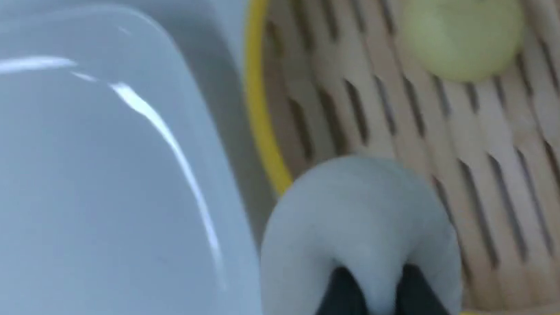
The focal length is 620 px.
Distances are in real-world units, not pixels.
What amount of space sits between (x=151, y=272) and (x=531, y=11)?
228mm

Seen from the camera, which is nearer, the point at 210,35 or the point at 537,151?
the point at 537,151

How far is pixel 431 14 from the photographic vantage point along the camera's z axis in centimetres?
28.4

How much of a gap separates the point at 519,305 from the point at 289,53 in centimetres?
16.5

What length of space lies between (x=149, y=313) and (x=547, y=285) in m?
0.19

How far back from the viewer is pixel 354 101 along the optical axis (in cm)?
29.7

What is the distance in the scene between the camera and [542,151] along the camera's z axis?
0.29 meters

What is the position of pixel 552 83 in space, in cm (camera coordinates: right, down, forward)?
(13.5, -3.7, 29.5)

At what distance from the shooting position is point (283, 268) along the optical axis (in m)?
0.13

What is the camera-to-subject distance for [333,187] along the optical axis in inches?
4.81

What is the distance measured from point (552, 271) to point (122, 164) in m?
0.22

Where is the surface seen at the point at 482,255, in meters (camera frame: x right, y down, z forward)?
(0.096, 0.047, 0.287)

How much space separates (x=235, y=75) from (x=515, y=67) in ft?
0.47

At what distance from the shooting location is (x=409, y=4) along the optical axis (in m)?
0.29

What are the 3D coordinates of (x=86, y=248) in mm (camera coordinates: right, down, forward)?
(-93, 44, 315)

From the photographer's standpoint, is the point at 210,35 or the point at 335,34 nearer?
the point at 335,34

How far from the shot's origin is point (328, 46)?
29.9 centimetres

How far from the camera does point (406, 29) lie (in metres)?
0.29

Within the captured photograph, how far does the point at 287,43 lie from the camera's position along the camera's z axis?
299 mm

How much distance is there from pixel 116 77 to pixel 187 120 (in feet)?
0.15
